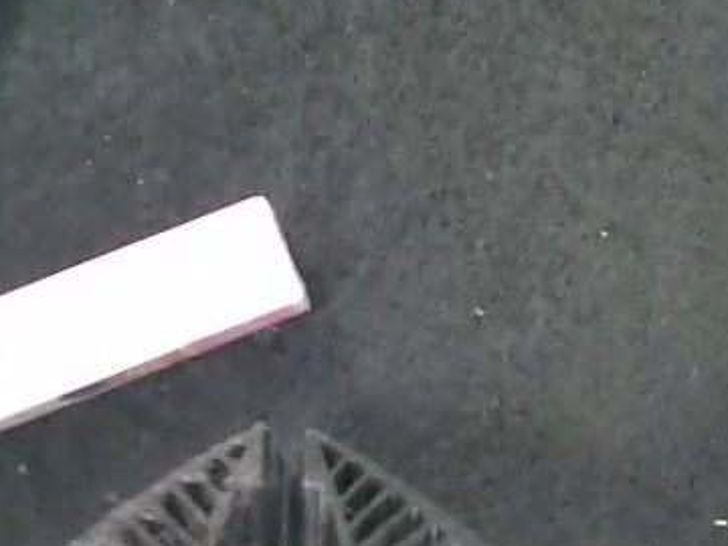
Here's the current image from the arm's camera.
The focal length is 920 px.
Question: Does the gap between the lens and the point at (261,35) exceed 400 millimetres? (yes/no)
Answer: No.

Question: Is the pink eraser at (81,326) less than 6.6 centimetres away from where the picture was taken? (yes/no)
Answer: No.

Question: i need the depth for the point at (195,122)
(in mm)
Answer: 176 millimetres.

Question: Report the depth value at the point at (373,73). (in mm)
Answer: 176 millimetres.

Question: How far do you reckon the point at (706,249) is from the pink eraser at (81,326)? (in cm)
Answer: 11.2 centimetres.

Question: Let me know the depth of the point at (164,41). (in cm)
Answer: 17.8 centimetres.

